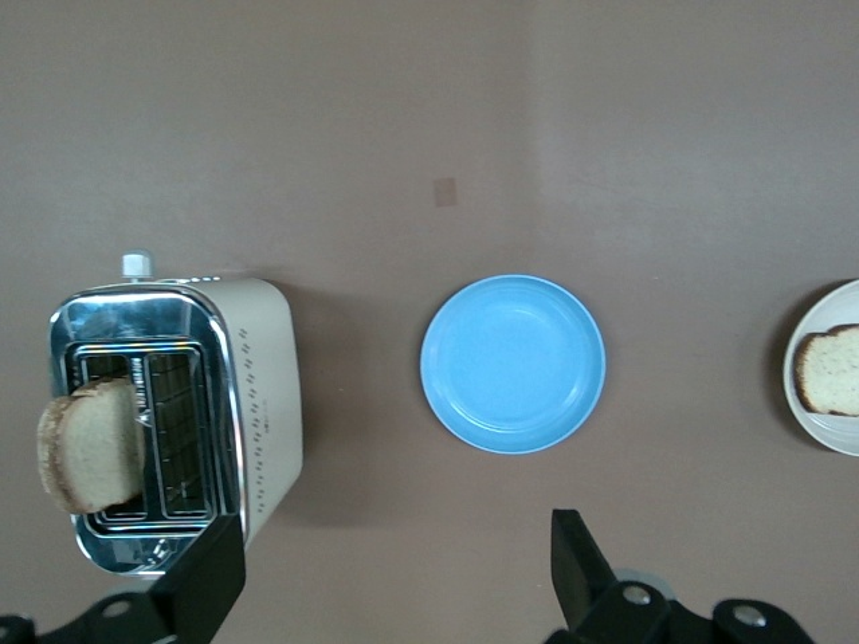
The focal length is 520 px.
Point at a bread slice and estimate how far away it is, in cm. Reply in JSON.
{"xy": [90, 435], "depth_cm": 40.0}
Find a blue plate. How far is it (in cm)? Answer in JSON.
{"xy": [514, 352], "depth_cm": 57.9}
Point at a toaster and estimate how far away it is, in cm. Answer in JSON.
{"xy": [204, 345], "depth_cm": 41.0}
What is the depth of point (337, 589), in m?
0.632
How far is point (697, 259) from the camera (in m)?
0.565
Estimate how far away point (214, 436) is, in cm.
42.3
